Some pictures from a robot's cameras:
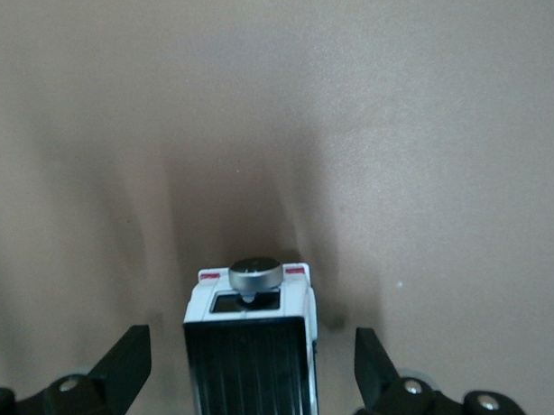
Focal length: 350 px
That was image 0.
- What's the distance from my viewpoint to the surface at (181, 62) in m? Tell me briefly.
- Maybe 0.156 meters.
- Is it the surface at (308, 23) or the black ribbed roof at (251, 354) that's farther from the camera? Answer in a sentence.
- The surface at (308, 23) lies farther out.
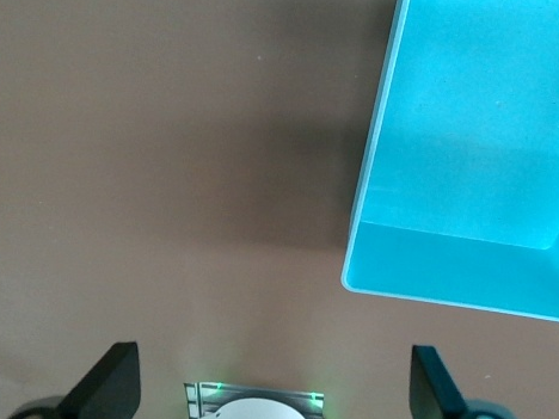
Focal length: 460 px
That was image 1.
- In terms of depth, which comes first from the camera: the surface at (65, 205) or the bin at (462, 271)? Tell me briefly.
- Looks like the bin at (462, 271).
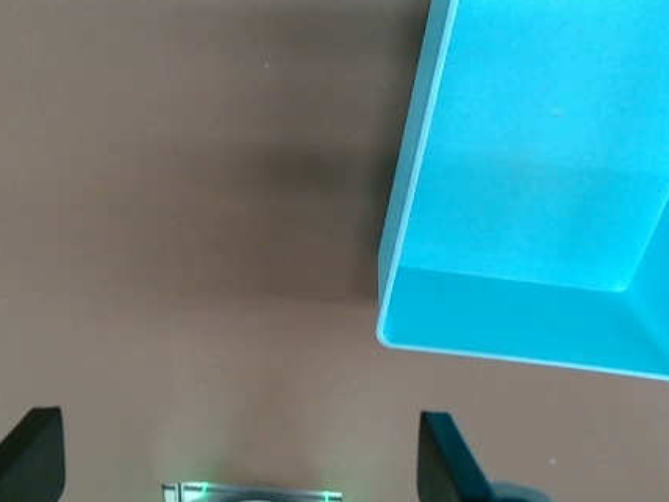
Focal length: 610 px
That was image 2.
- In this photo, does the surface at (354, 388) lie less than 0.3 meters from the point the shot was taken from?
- no
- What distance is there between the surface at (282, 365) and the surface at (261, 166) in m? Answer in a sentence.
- It comes to 0.205 meters.
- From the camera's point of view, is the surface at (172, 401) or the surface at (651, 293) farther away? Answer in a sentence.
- The surface at (172, 401) sits farther back.
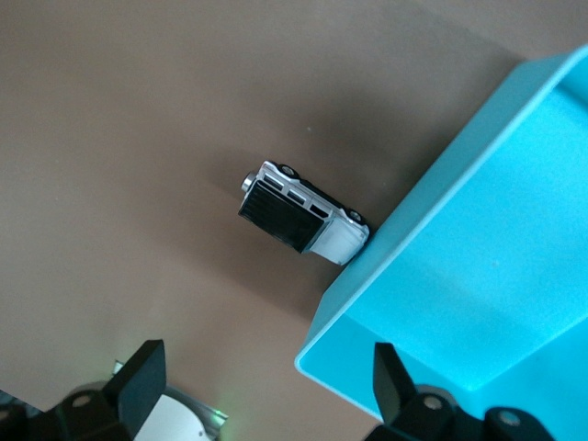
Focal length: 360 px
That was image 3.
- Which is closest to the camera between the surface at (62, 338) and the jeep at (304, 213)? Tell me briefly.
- the jeep at (304, 213)
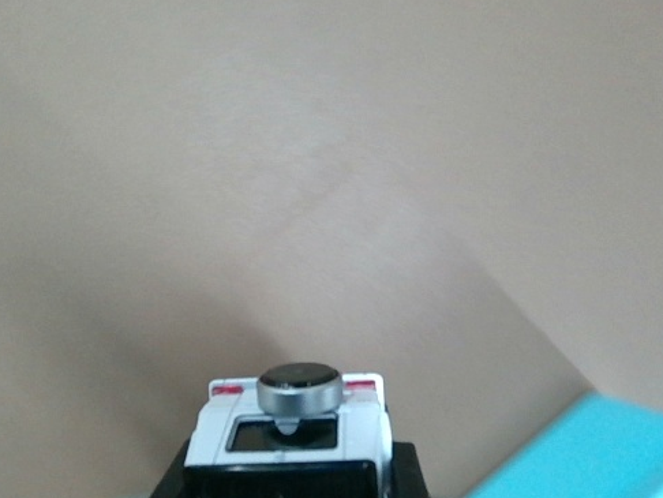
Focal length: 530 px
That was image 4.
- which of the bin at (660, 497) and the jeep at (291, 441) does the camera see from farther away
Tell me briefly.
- Looks like the bin.
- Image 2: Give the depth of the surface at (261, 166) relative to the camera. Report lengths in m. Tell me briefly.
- Roughly 0.482 meters.
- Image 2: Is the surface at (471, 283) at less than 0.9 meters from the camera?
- yes
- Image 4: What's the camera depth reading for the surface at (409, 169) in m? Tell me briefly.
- Maybe 0.299 meters.
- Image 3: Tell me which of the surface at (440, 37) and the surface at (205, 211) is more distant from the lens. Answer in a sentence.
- The surface at (205, 211) is the farther one.
